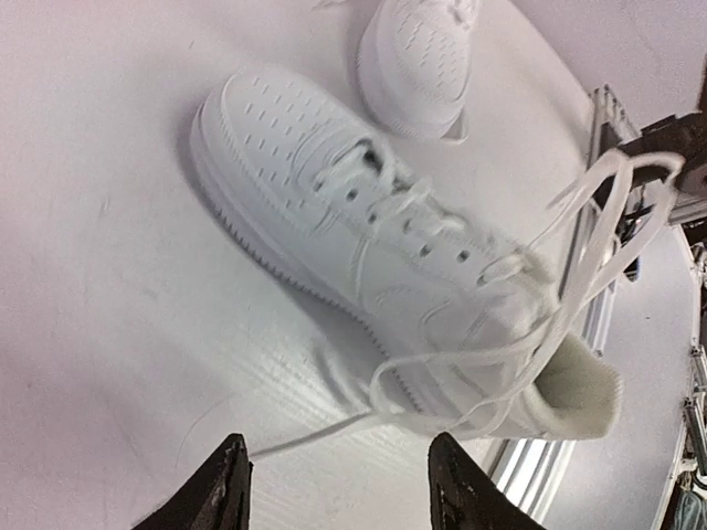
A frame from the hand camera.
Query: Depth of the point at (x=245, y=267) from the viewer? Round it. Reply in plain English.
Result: The depth of the point at (x=245, y=267) is 20 cm.
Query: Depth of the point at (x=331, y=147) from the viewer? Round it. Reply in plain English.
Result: The depth of the point at (x=331, y=147) is 16 cm.
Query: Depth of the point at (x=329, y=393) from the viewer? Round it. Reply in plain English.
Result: The depth of the point at (x=329, y=393) is 21 cm.
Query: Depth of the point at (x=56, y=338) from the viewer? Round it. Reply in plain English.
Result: The depth of the point at (x=56, y=338) is 15 cm.
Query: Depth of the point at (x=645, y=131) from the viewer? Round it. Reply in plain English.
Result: The depth of the point at (x=645, y=131) is 36 cm.
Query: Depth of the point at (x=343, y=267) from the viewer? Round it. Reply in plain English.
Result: The depth of the point at (x=343, y=267) is 17 cm.
